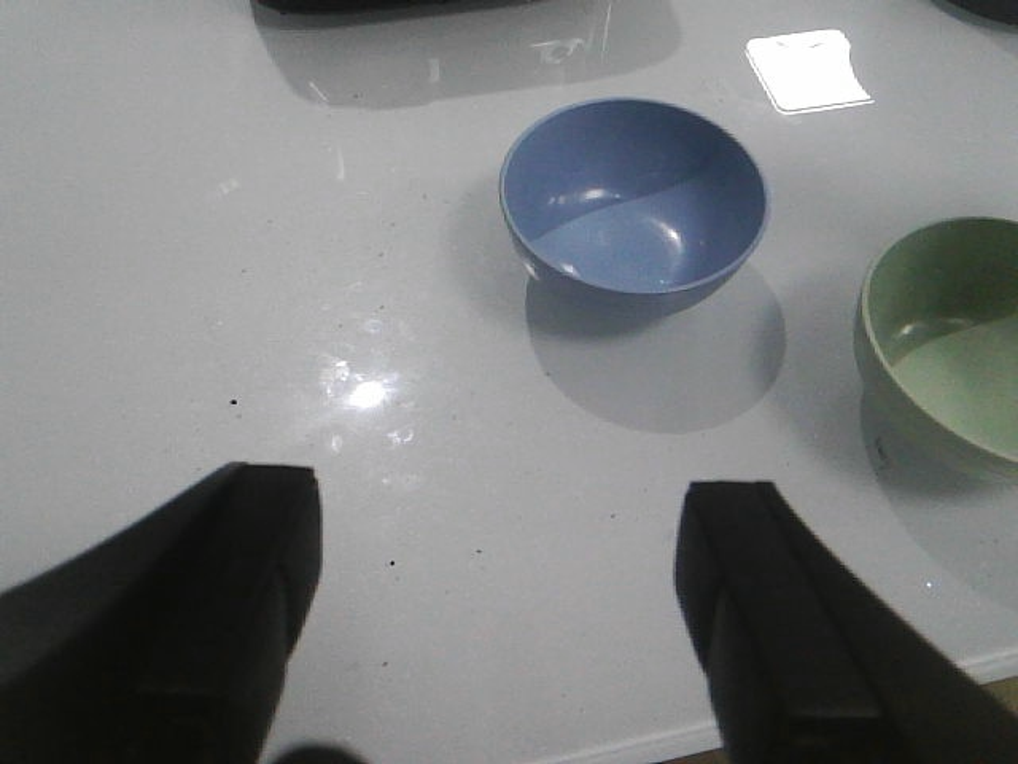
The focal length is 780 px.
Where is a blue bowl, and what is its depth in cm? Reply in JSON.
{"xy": [633, 202], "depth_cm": 45.3}
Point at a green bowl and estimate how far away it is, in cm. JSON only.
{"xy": [939, 301], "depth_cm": 40.0}
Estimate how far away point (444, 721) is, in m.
0.310
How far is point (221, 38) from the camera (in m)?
0.549
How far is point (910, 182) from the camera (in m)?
0.470
